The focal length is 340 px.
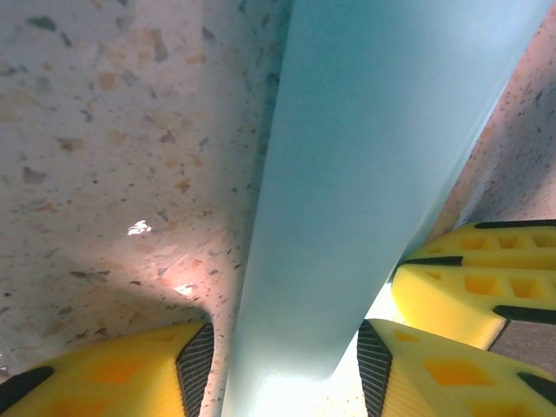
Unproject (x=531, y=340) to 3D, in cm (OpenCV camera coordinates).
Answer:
(7.0, 3.6, 9.2)

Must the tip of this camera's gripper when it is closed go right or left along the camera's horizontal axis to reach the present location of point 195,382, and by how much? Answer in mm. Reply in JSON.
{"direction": "left", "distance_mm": 22}

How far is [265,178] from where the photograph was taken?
0.074 m

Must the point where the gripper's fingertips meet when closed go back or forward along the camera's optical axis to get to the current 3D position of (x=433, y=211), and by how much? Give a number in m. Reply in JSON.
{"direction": "forward", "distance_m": 0.029}

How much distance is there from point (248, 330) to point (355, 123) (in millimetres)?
64

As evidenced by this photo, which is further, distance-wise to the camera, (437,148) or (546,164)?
(546,164)

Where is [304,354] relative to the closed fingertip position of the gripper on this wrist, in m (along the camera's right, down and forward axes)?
(0.007, 0.009, 0.007)

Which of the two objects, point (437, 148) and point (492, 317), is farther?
point (492, 317)

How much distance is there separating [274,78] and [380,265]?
0.180 feet

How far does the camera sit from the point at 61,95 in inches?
1.88

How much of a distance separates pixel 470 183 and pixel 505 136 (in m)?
0.020

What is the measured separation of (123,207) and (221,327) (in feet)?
0.160

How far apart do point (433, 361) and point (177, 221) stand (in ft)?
0.192

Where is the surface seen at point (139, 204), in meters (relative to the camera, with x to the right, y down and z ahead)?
(-0.026, -0.001, 0.063)

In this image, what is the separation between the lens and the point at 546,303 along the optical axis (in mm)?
95

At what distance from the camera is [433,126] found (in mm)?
66

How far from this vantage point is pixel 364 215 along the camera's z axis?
0.245 feet

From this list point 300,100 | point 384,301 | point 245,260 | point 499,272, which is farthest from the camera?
point 384,301

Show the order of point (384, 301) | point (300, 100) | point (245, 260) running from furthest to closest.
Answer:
1. point (384, 301)
2. point (245, 260)
3. point (300, 100)

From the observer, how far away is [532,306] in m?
0.095

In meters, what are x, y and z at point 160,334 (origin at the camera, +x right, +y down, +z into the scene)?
(-0.027, 0.029, 0.077)

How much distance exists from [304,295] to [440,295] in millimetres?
52

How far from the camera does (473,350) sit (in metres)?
0.068

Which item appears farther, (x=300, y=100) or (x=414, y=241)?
(x=414, y=241)

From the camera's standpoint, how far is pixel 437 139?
2.66 inches

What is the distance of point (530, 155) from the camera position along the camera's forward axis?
143 mm

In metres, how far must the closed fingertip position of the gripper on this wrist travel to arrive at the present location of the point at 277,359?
0.013
